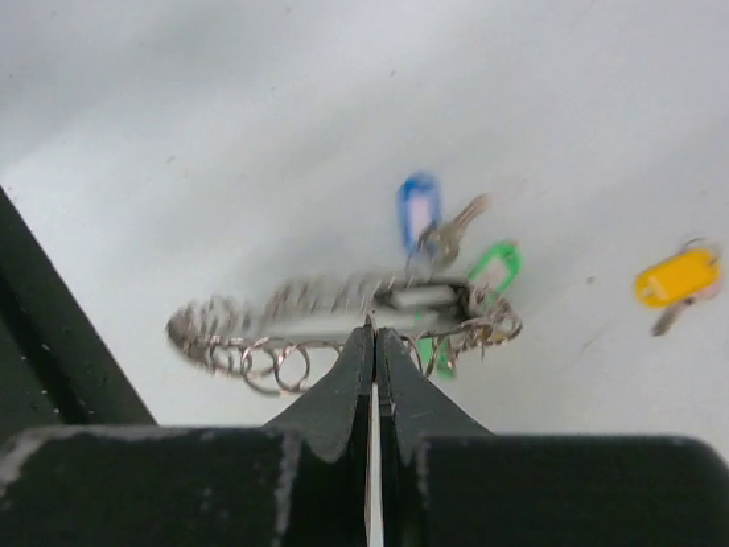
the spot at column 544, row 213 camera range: 307 millimeters
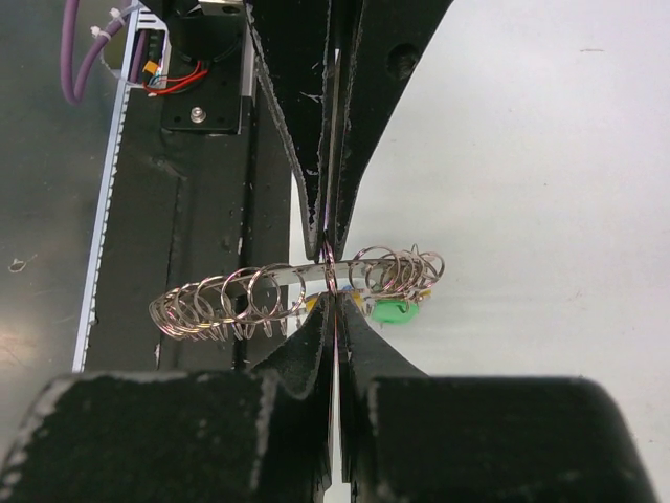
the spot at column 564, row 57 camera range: 426 millimeters
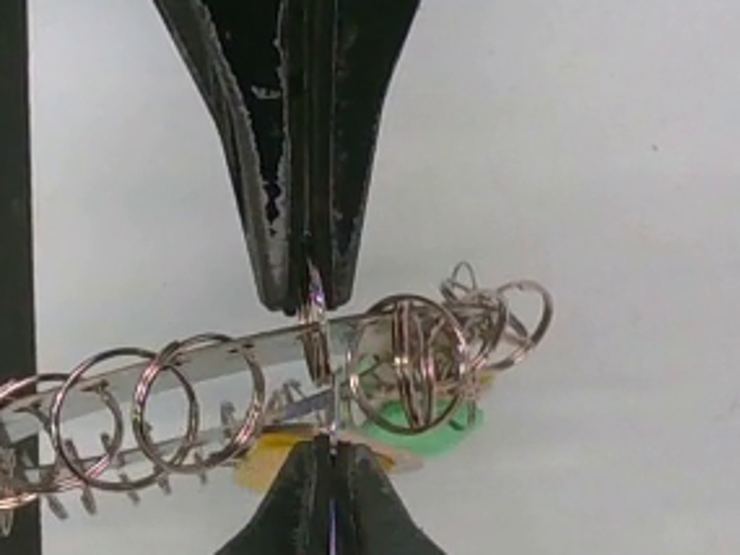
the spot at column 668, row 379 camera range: 379 millimeters
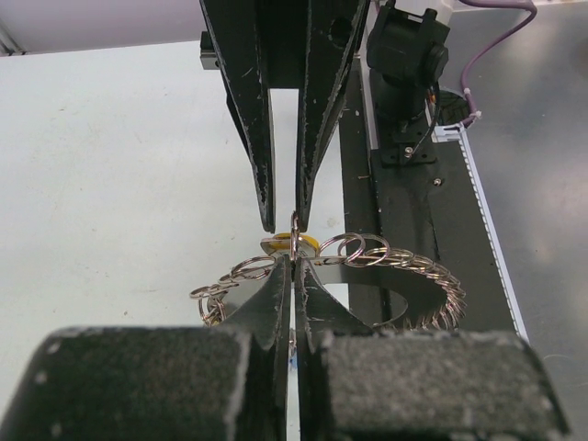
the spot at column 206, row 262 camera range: 421 millimeters
